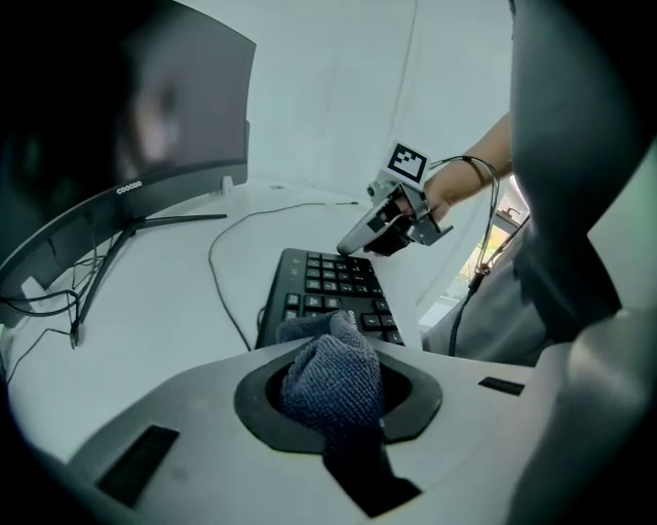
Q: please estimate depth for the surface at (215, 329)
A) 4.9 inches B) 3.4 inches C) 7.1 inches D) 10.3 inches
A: A
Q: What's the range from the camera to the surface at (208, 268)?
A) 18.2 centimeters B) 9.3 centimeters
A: A
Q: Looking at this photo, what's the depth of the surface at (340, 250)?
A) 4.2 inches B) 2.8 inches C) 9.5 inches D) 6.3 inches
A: C
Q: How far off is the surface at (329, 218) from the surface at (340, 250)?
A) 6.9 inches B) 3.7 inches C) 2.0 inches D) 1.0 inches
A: A
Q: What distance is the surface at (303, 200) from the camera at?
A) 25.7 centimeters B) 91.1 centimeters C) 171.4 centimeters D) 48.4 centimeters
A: D
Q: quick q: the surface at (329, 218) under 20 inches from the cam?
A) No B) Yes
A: B
